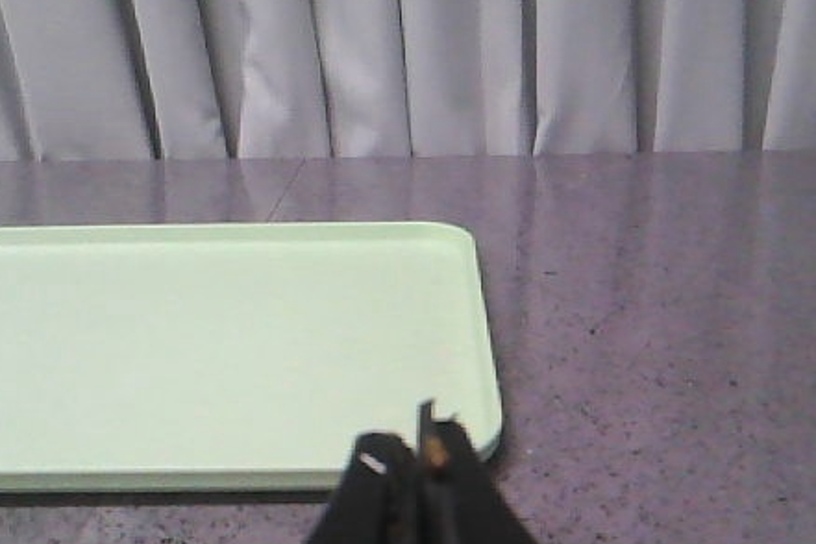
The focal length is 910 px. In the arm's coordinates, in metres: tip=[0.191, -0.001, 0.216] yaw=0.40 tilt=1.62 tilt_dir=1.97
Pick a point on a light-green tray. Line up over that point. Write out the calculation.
Light-green tray: at (206, 354)
Going straight down, the gripper lands: below the image
Gap right in the image ≈ -0.097 m
Gap up in the image ≈ 0.270 m
Image right, in the arm's axes = (cos(yaw), sin(yaw)) = (cos(0.40), sin(0.40)) = (0.921, 0.389)
Image up, in the arm's axes = (-sin(yaw), cos(yaw)) = (-0.389, 0.921)
Move = gap right * image right + gap up * image up = -0.097 * (0.921, 0.389) + 0.270 * (-0.389, 0.921) = (-0.194, 0.211) m
Target = tip + move = (0.191, -0.001) + (-0.194, 0.211) = (-0.003, 0.210) m
Distance to move = sqrt((-0.194)^2 + 0.211^2) = 0.287 m
Lined up already (within 0.02 m)? 0.287 >= 0.02, so no
